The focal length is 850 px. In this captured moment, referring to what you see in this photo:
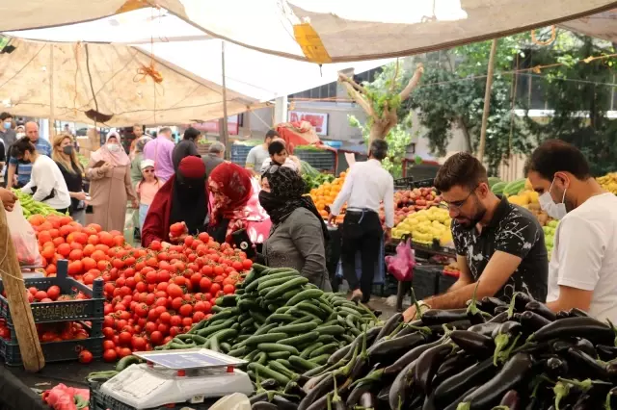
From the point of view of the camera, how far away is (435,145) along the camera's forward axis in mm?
21859

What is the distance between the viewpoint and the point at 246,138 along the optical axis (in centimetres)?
2691

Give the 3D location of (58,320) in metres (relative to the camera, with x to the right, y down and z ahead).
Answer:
(-1.45, 0.67, 4.94)

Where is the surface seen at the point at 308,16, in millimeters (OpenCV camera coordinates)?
(3, -1183, 5340)

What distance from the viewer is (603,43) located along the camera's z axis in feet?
61.1

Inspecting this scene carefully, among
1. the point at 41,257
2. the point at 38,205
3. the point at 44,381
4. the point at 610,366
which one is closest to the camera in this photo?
the point at 610,366

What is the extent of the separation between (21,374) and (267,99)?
11893 mm

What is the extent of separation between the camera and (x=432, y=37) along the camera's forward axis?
4941 mm

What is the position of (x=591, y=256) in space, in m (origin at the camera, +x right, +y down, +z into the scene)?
(1.23, 0.22, 3.69)

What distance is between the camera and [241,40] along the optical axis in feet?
20.3

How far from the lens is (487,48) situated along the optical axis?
20562mm

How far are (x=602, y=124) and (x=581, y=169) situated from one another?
14111 millimetres

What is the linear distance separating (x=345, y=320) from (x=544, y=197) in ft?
4.89

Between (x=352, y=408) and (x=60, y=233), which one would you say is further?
(x=60, y=233)

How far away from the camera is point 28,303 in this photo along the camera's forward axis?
472 cm

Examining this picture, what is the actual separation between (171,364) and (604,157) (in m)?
15.2

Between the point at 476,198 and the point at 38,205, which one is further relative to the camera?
the point at 38,205

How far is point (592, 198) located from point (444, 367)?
1706 mm

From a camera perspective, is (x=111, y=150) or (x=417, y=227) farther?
(x=111, y=150)

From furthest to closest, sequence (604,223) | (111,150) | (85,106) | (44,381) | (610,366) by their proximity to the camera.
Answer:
1. (85,106)
2. (111,150)
3. (44,381)
4. (604,223)
5. (610,366)

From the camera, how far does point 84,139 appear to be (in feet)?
80.9

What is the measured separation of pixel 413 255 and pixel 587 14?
19.9ft

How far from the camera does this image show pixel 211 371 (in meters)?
3.23
